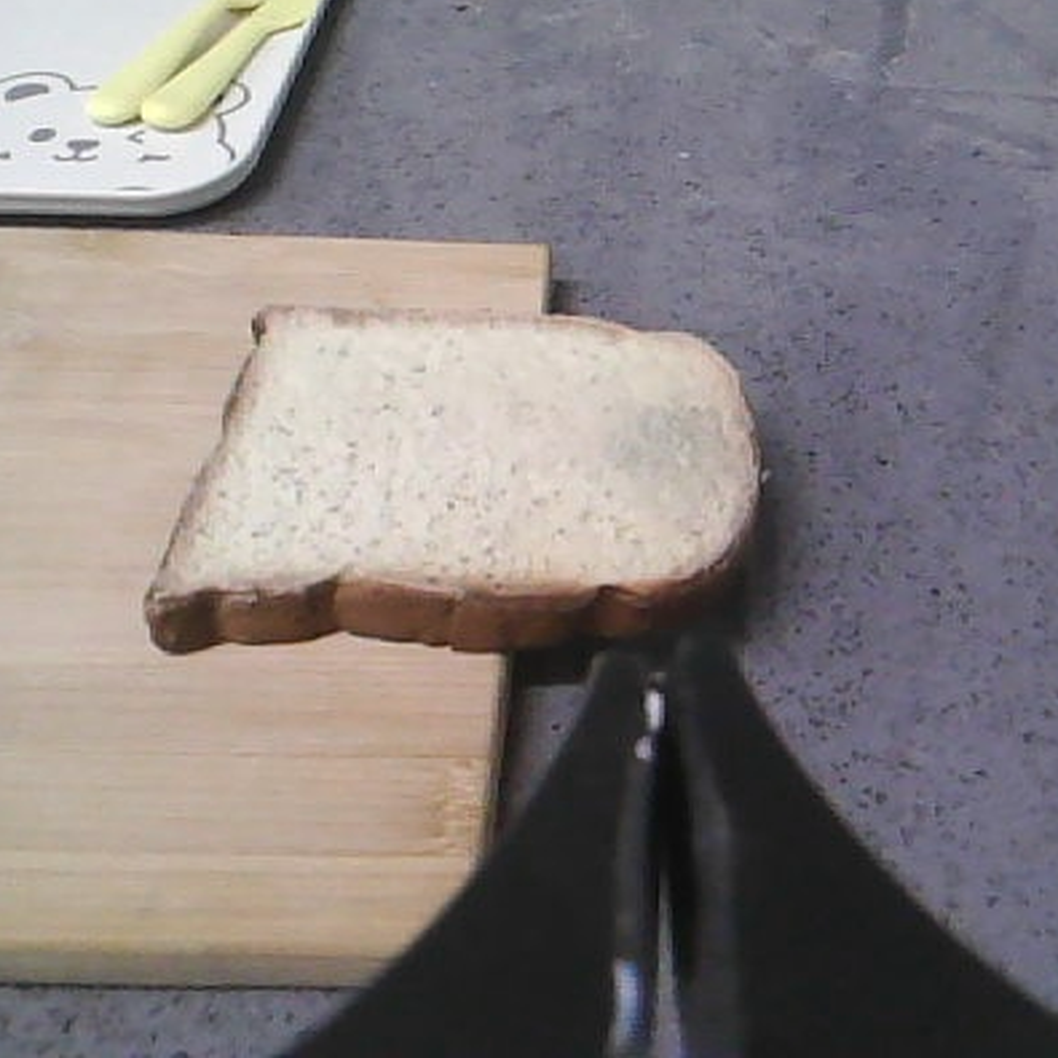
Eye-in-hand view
Operator: How wide is the bread from the gripper's point of view?
Robot: 13.6 centimetres
Operator: Guess how far the bread is from the lens.
Robot: 32.2 centimetres
